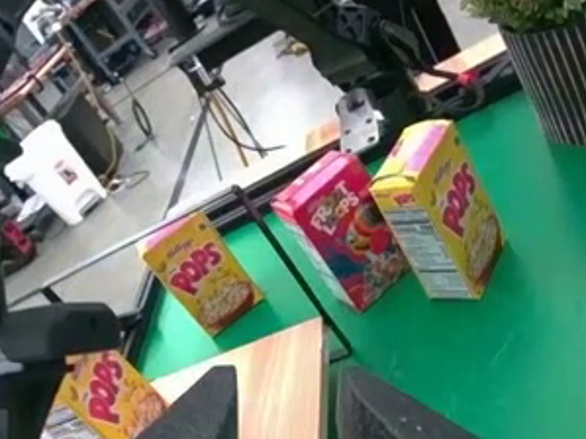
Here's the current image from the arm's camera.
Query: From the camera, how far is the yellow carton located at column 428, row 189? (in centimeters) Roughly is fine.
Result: 45 cm
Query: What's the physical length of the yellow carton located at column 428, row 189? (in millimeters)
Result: 137 mm
